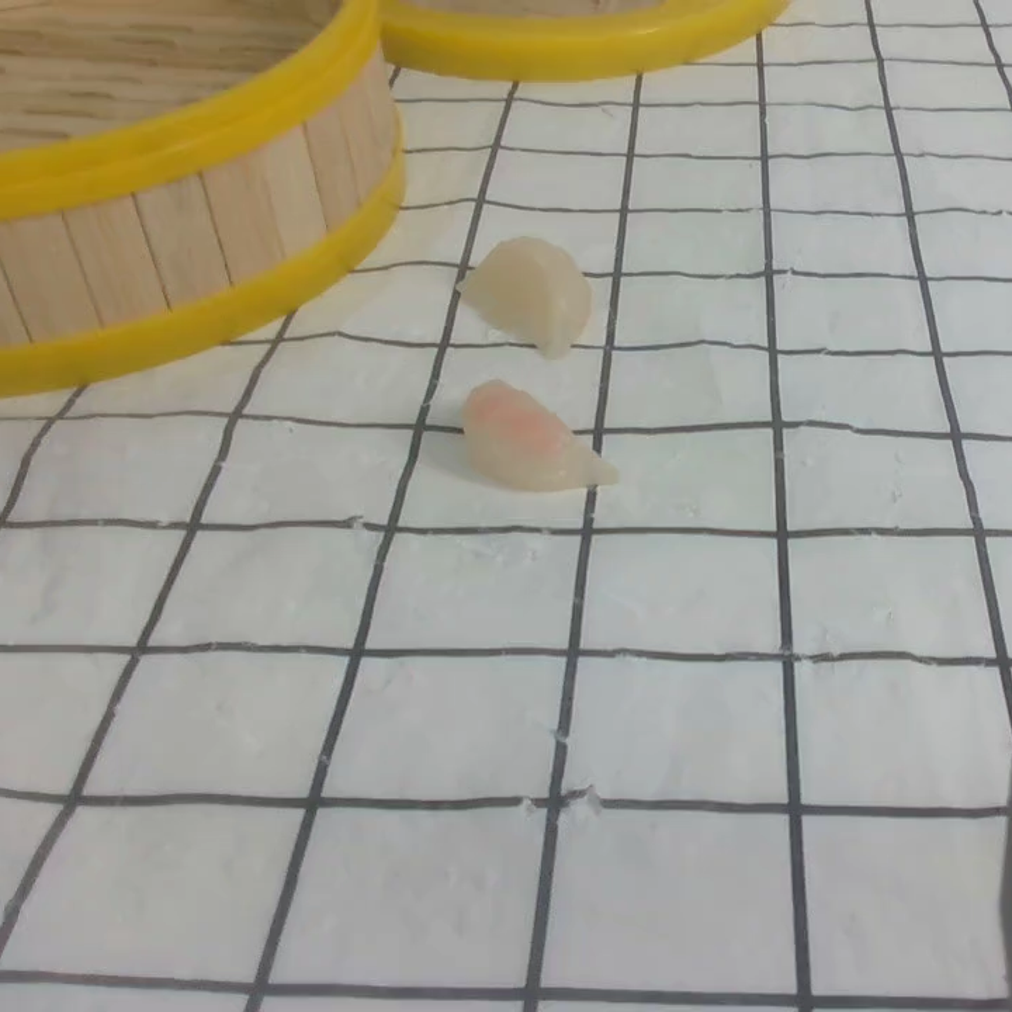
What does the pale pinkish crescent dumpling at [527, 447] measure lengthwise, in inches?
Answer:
1.4
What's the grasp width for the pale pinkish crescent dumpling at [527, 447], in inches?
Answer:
0.9
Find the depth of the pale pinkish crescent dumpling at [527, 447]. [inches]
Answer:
12.4
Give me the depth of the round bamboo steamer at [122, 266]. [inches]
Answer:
13.4
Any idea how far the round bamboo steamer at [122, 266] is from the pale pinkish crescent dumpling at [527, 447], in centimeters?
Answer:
12.4
